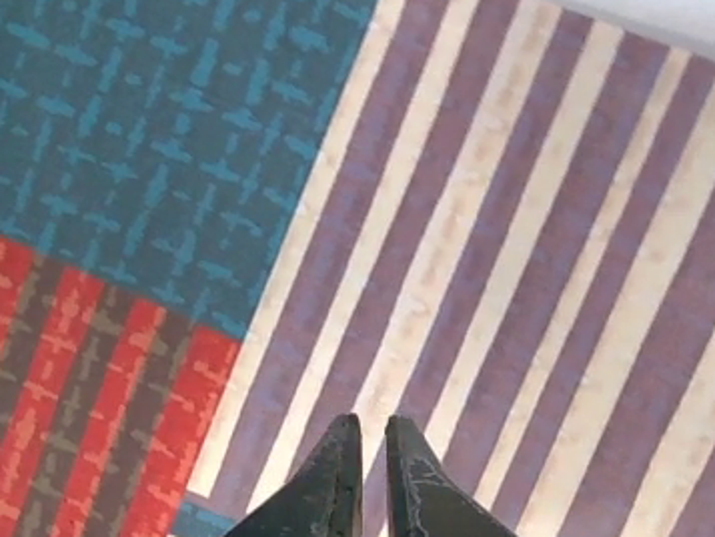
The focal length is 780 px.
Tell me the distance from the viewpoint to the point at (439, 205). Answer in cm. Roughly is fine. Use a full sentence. Relative to the camera, the point at (439, 205) sits at a depth of 21 cm.
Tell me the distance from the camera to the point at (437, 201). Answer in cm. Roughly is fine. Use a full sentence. The point at (437, 201) is at a depth of 21 cm.
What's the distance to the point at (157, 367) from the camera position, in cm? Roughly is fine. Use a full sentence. The point at (157, 367) appears at a camera distance of 22 cm.
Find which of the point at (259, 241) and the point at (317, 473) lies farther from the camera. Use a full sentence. Comparing how far the point at (259, 241) and the point at (317, 473) are from the camera, the farther is the point at (259, 241).
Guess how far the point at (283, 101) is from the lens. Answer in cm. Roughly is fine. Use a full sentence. From where the picture was taken, the point at (283, 101) is about 21 cm away.
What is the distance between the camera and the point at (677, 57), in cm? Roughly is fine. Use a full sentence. The camera's distance to the point at (677, 57) comes out to 20 cm.
